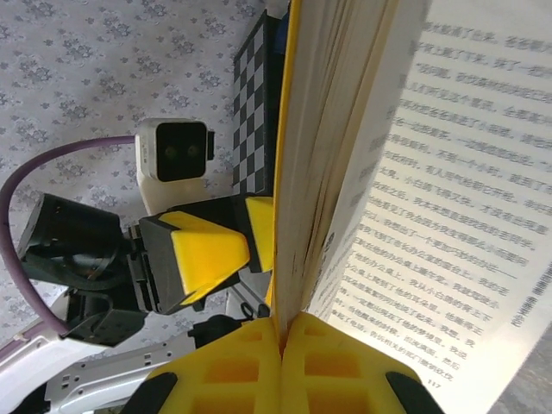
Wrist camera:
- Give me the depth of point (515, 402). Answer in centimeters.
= 24.4
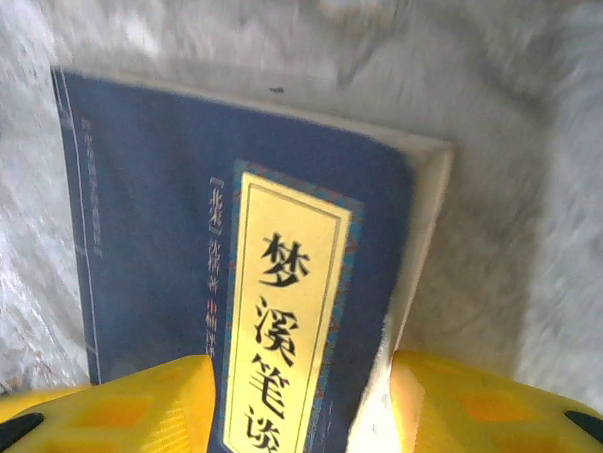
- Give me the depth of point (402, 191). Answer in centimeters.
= 7.5
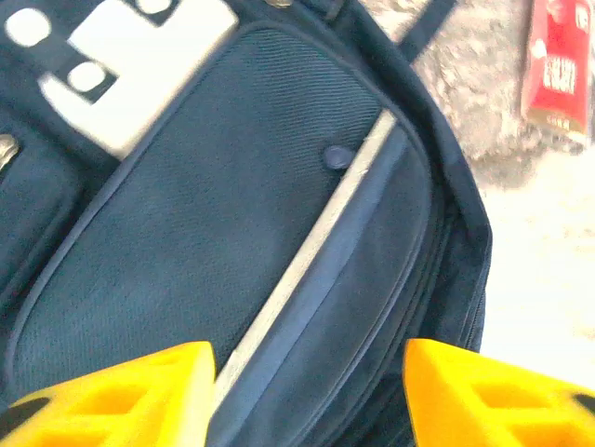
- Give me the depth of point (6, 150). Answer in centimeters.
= 18.8
